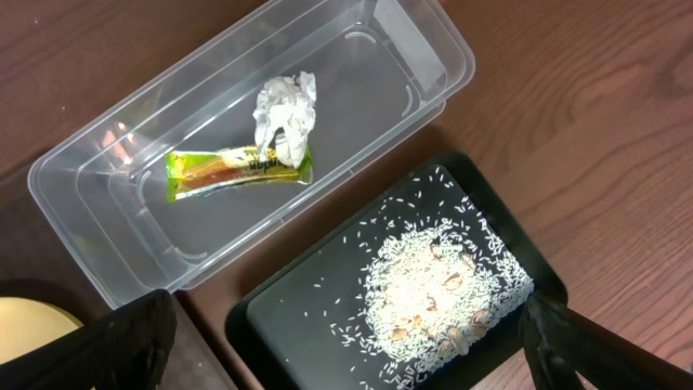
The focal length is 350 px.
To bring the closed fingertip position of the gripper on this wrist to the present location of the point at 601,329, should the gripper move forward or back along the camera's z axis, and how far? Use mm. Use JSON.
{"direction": "back", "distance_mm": 23}

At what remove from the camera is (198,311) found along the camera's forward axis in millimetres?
345

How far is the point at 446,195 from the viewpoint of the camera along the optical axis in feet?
1.160

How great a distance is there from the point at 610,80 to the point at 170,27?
18.08 inches

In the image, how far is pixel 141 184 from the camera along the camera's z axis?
0.343 m

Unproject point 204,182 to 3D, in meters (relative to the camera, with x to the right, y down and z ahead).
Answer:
(-0.127, -0.010, 0.321)

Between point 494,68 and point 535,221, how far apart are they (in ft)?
0.534

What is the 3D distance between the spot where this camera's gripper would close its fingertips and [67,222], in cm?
24.8

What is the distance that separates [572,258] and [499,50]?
0.227m

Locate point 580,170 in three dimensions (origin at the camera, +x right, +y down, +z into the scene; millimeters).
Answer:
(246, -24, 360)

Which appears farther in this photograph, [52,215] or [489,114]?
[489,114]

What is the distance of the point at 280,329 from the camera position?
1.137 ft

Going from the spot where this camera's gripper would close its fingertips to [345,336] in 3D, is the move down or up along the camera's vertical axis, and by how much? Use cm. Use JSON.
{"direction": "down", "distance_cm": 10.6}

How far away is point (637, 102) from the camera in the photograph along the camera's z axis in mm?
365

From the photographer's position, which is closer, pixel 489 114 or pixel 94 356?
pixel 94 356

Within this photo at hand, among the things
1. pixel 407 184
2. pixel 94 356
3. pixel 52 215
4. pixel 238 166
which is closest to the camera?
pixel 94 356

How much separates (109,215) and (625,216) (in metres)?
0.496

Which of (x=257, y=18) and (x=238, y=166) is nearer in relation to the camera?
(x=257, y=18)

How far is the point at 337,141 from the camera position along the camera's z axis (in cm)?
35.2

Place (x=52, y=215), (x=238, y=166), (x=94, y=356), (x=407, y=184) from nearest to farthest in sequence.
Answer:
(x=94, y=356), (x=52, y=215), (x=238, y=166), (x=407, y=184)

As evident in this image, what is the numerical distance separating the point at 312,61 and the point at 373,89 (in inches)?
2.65

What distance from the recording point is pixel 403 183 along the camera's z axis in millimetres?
352

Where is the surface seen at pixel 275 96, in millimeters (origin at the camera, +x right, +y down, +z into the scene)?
(-61, -87, 315)

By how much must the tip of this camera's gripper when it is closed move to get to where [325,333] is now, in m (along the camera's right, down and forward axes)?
(-0.018, 0.103, 0.252)

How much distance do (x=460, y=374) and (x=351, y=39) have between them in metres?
0.349

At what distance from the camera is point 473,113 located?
14.16 inches

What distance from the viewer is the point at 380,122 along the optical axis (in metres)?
0.352
